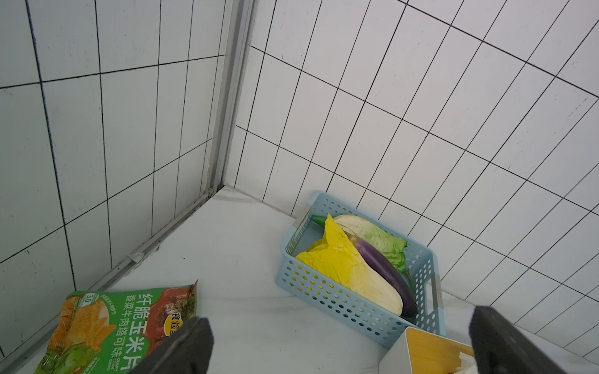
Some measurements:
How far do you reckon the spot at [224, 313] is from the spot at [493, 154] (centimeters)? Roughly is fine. 53cm
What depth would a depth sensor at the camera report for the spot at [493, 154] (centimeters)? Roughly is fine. 45cm
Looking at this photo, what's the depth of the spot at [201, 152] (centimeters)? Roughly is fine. 56cm
